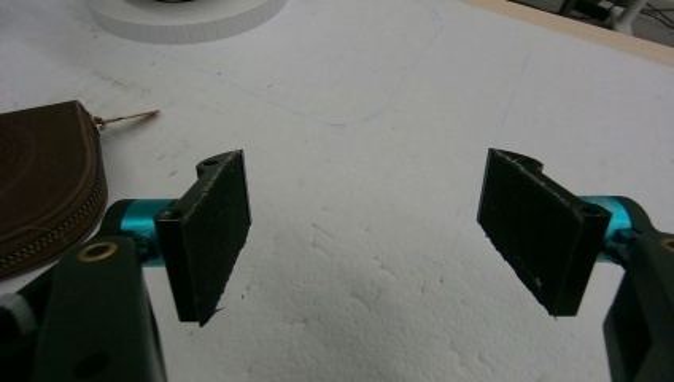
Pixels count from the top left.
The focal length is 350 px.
Report the depth value at the brown zip pouch near (x=38, y=182).
(A) 7 centimeters
(B) 10 centimeters
(C) 15 centimeters
Answer: C
Which is nearer to the camera, would you say: the spot at pixel (x=72, y=144) or the spot at pixel (x=245, y=206)?
(A) the spot at pixel (x=245, y=206)
(B) the spot at pixel (x=72, y=144)
Answer: A
Using depth, how far is the brown zip pouch near (x=38, y=182) from the spot at pixel (x=460, y=163)?
(A) 44 centimeters
(B) 21 centimeters
(C) 94 centimeters
Answer: B
What's the depth to the spot at pixel (x=588, y=96)?
(A) 14 centimeters
(B) 24 centimeters
Answer: B
how far behind the spot at pixel (x=275, y=357), depth-wise, is the spot at pixel (x=209, y=155)?
(A) 15 centimeters
(B) 6 centimeters
(C) 9 centimeters
(D) 24 centimeters
Answer: B
From the camera, how far is the spot at pixel (x=460, y=163)?
(A) 8 centimeters
(B) 5 centimeters
(C) 20 centimeters
(D) 12 centimeters
Answer: C
How far into the scene is the spot at pixel (x=533, y=26), counting from the camera?
(A) 16 centimeters
(B) 29 centimeters
Answer: B
